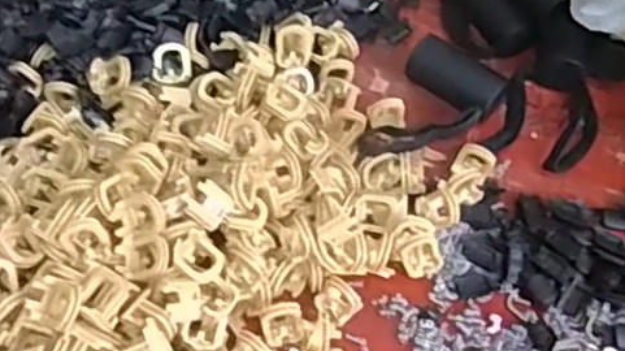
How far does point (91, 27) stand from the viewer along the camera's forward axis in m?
0.452

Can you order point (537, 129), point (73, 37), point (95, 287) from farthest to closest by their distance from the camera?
point (537, 129)
point (73, 37)
point (95, 287)

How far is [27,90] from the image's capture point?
45.2 cm

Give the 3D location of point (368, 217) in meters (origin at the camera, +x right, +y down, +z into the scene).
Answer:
(0.032, 0.024, 0.438)

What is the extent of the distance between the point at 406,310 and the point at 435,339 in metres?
0.022

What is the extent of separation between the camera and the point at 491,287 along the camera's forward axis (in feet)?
1.380

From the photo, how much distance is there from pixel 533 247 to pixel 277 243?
14.7cm

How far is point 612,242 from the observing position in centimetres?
44.8

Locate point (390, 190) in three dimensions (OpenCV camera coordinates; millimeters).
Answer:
(46, 9, 453)

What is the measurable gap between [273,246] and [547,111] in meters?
0.213

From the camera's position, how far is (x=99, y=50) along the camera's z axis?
444mm

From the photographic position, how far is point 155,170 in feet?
1.299

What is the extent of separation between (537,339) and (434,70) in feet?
0.588

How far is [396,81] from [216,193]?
179 mm

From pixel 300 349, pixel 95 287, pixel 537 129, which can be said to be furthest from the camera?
pixel 537 129

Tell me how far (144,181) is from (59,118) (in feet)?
0.267

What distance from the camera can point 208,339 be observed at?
0.369 metres

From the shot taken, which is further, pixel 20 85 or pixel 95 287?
pixel 20 85

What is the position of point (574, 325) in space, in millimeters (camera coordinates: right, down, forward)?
(142, 81, 413)

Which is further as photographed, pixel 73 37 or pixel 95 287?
pixel 73 37

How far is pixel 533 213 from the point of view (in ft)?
1.476

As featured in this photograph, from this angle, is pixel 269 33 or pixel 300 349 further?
pixel 269 33

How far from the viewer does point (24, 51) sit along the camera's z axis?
45.5cm
